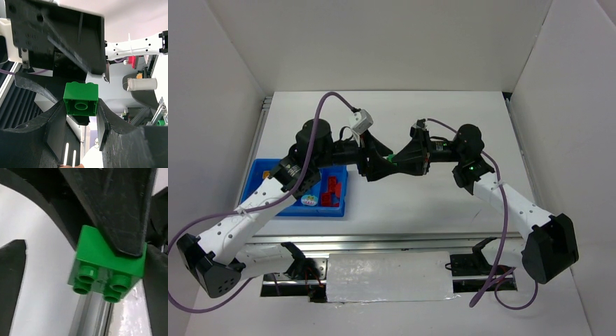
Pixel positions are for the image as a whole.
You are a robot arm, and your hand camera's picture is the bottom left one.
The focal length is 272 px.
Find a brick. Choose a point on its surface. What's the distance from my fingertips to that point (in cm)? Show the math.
Where the fingertips would meet: at (81, 249), depth ~ 14.9 cm
Brick: at (106, 266), depth ~ 12.0 cm
Ahead = object depth - fingertip depth = 12.0 - 14.9 = -2.9 cm
Right of the fingertips ~ 1.2 cm
Down from the fingertips ~ 0.4 cm
Distance = sqrt(ahead**2 + right**2 + down**2) = sqrt((-2.9)**2 + 1.2**2 + 0.4**2) = 3.2 cm
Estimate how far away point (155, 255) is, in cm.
12.1
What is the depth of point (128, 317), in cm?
50.2
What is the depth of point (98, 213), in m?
0.13
